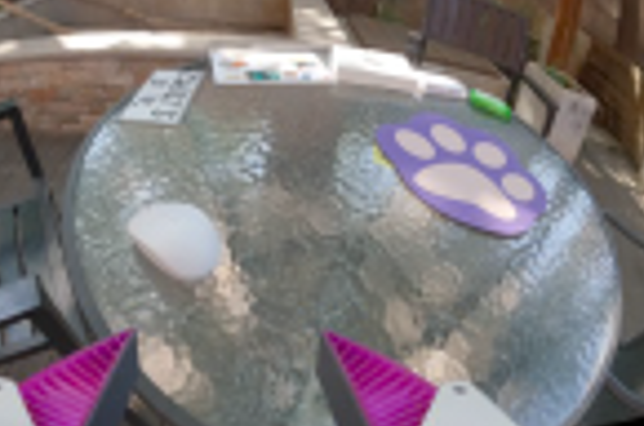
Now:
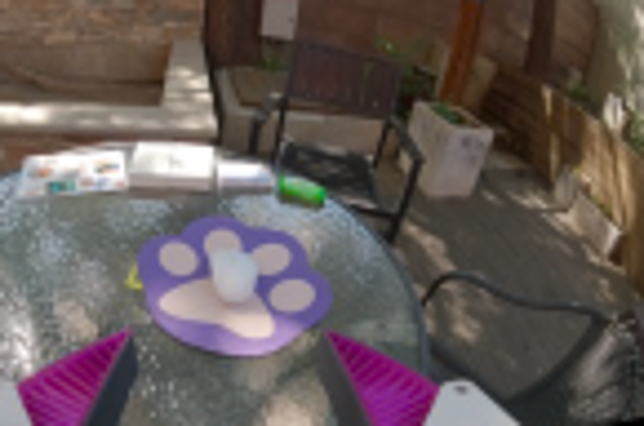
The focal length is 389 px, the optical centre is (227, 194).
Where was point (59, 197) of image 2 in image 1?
[264, 85]
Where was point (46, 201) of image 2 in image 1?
[250, 88]
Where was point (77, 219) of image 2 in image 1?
[289, 106]
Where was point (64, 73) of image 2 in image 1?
[175, 15]
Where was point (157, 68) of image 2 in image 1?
[273, 12]
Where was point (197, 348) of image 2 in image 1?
[463, 223]
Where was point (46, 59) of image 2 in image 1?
[156, 1]
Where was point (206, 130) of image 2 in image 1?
hidden
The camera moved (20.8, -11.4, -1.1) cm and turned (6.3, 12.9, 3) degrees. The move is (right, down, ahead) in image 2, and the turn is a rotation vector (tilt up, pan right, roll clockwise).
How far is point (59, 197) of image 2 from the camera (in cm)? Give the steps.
Match in image 1: (264, 85)
Lens distortion: too large to triangulate
Estimated depth ≈ 63.6 cm
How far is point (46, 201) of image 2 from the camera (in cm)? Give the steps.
Match in image 1: (250, 88)
Lens distortion: too large to triangulate
Estimated depth ≈ 62.0 cm
